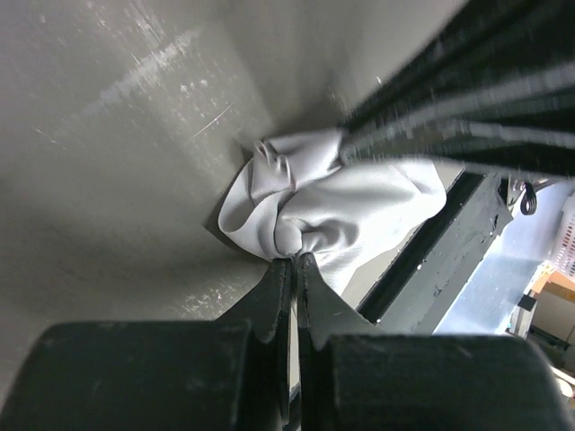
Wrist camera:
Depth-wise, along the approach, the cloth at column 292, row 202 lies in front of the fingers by 0.3 in.
